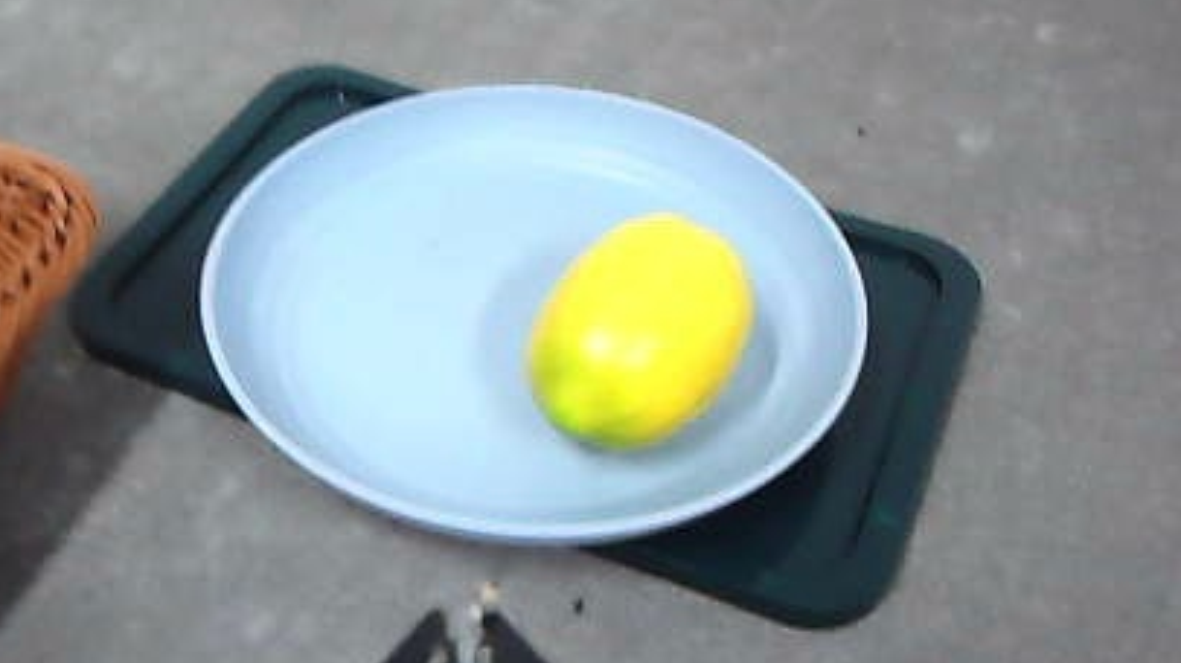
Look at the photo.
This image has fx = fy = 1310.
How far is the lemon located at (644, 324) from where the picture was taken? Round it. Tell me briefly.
The range from the camera to the lemon located at (644, 324) is 14 inches.
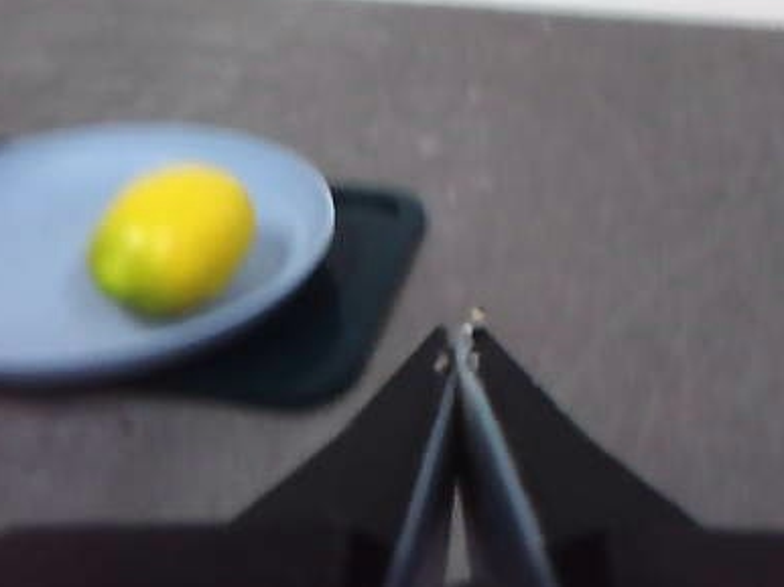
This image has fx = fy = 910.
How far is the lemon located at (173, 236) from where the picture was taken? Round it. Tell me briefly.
The range from the camera to the lemon located at (173, 236) is 14 inches.
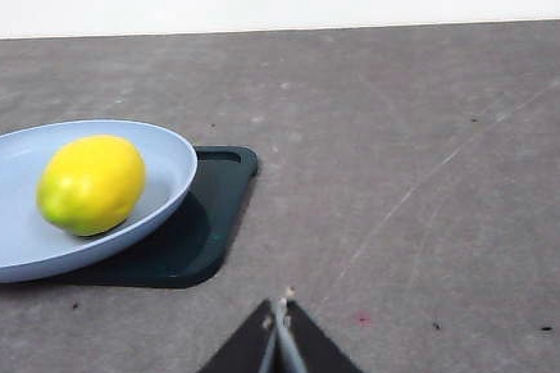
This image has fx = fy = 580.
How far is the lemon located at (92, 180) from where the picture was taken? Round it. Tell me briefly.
The range from the camera to the lemon located at (92, 180) is 13 inches.
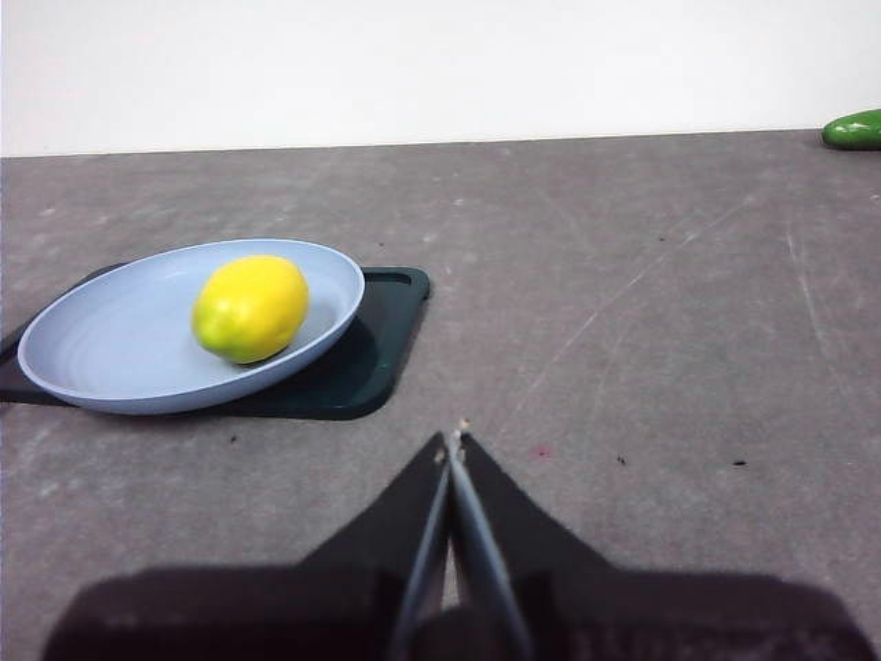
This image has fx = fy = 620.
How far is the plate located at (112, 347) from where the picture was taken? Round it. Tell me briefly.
The range from the camera to the plate located at (112, 347) is 15 inches.
